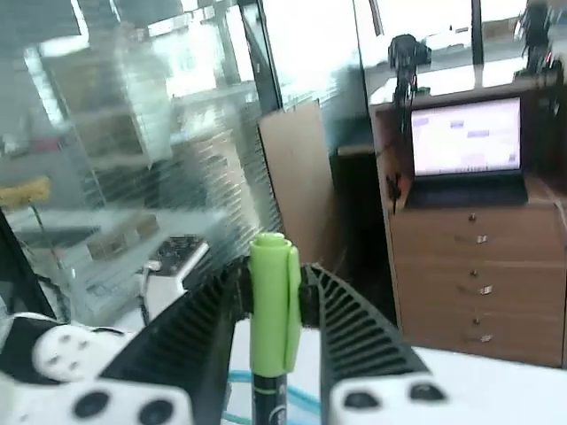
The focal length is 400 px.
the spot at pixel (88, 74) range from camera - 792 mm
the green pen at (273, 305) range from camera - 123 mm
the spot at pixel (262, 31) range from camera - 1260 mm
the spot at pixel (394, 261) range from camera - 1328 mm
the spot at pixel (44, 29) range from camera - 716 mm
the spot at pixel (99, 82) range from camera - 814 mm
